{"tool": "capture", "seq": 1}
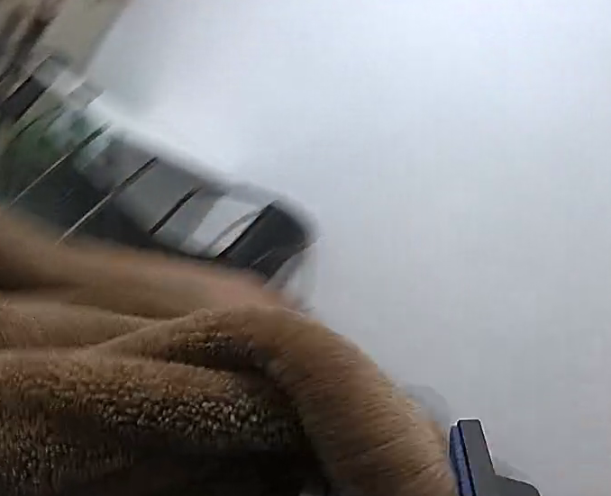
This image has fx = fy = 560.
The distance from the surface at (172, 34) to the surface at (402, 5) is 1.30 m.
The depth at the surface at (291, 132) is 2.47 m.
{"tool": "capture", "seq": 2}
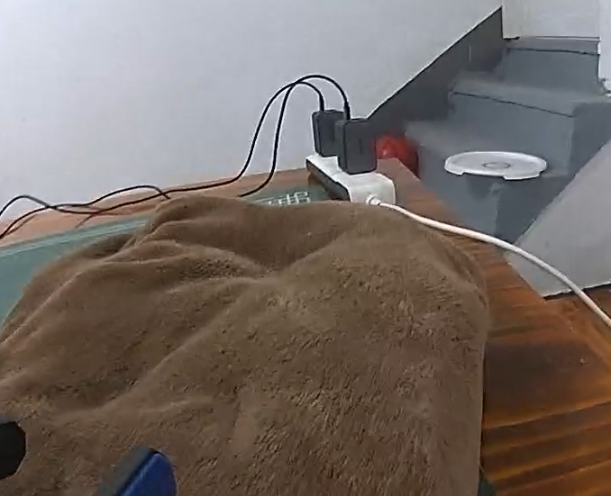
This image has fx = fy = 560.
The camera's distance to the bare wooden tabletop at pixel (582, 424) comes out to 0.26 m.
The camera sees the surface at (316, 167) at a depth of 0.80 m.
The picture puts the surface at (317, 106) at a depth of 2.16 m.
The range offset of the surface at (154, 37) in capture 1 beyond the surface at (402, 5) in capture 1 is 0.62 m.
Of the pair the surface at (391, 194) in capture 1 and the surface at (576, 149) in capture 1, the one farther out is the surface at (391, 194) in capture 1.
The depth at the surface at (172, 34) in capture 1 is 2.91 m.
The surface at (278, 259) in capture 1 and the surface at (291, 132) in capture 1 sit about 0.60 m from each other.
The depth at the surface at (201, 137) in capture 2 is 2.14 m.
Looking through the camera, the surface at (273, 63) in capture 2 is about 2.08 m away.
